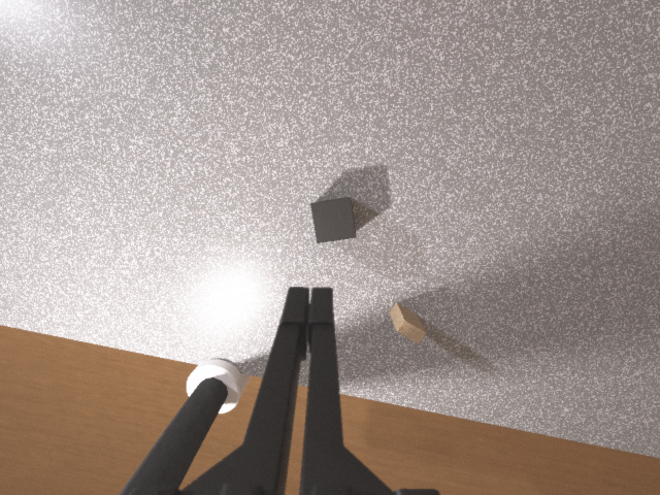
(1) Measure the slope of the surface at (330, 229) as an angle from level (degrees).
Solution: 0
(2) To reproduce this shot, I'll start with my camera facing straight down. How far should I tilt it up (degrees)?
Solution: 12
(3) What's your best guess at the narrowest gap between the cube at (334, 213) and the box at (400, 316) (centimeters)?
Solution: 12.6
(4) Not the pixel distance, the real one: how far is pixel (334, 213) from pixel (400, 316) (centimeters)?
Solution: 16.8
